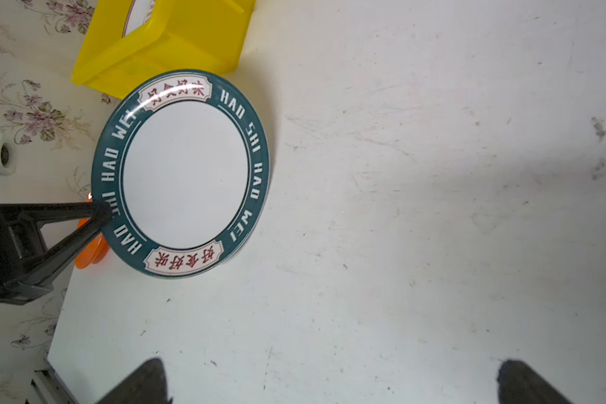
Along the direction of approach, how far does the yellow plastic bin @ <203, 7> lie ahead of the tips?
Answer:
Roughly 33.3 centimeters.
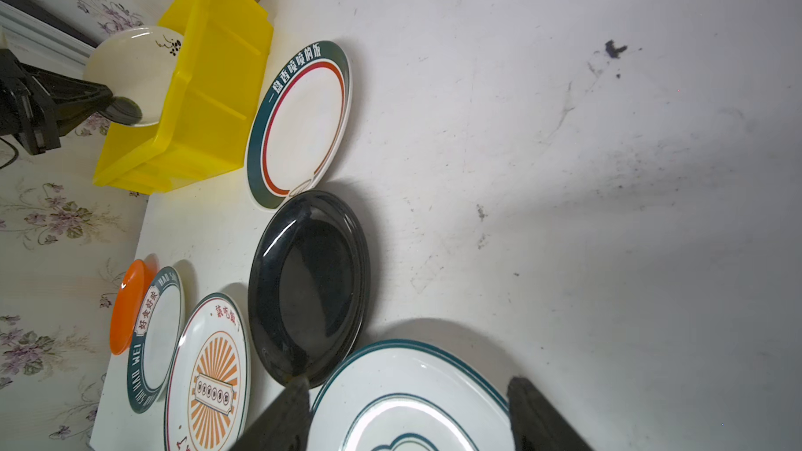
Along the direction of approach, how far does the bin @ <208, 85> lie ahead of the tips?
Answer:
Roughly 33.3 centimeters.
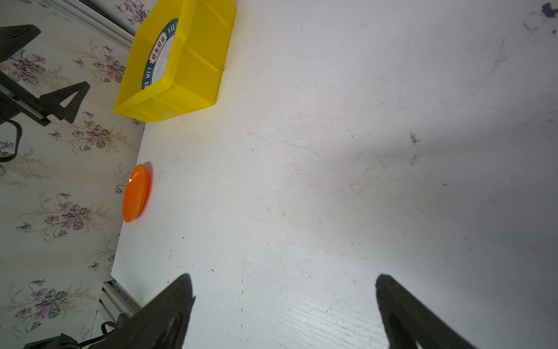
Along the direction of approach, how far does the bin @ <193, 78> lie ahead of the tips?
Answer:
Roughly 32.1 centimeters.
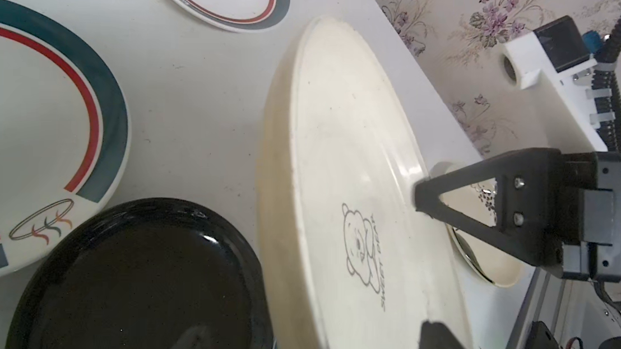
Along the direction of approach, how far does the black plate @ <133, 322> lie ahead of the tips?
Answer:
Roughly 9.7 centimeters.
